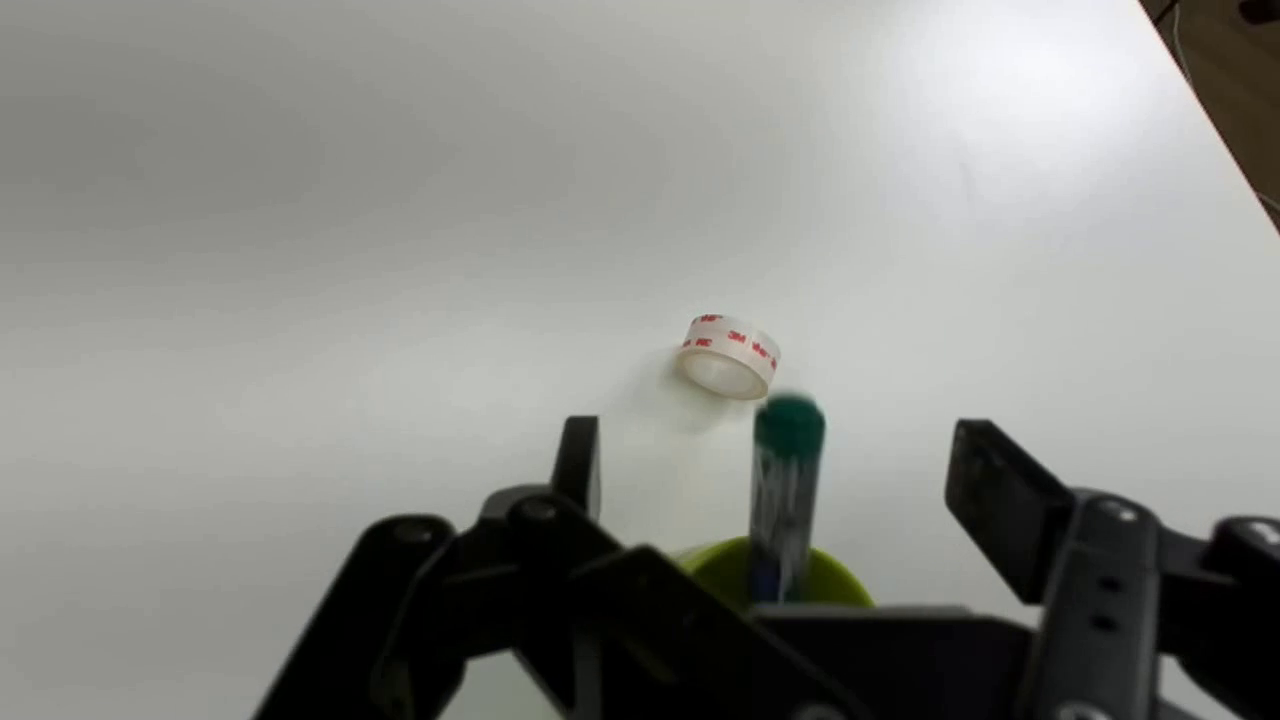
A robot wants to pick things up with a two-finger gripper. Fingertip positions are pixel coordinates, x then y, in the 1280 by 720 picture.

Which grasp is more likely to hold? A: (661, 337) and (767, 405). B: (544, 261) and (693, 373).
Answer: A

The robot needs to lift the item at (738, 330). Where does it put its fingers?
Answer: [[698, 433], [742, 303]]

